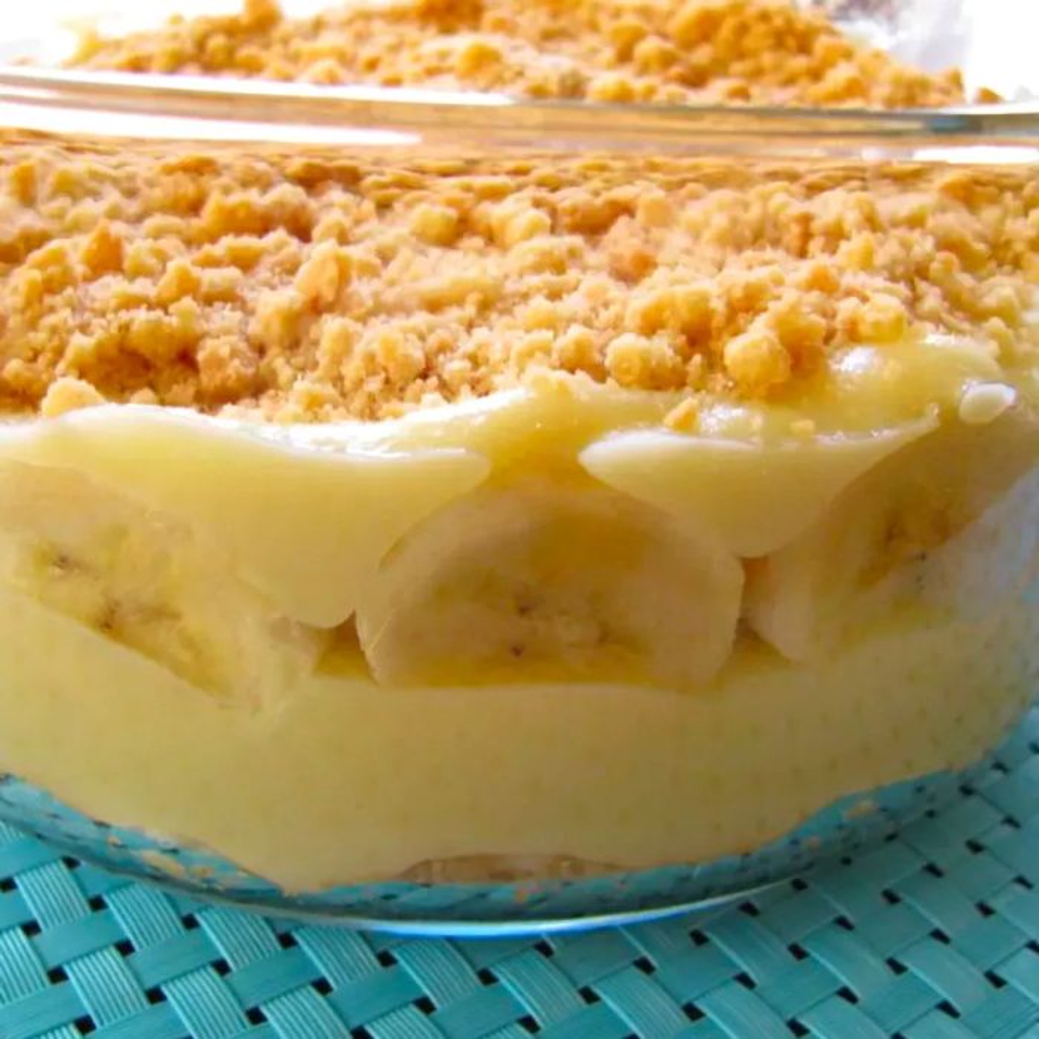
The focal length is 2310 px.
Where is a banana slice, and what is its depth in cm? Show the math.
Pixel: (549, 592)
Edges: (359, 604), (739, 590)
Span in pixels = √((739 − 359)² + (604 − 590)²) = 380 px
True span ≈ 3.2 cm
Distance = focal length × true span ÷ span in pixels = 2310 × 3.2 ÷ 380 = 19.5 cm
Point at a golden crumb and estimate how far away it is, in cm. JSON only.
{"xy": [69, 397], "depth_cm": 19.0}
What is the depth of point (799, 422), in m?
0.19
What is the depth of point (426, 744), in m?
0.20
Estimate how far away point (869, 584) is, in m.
0.20
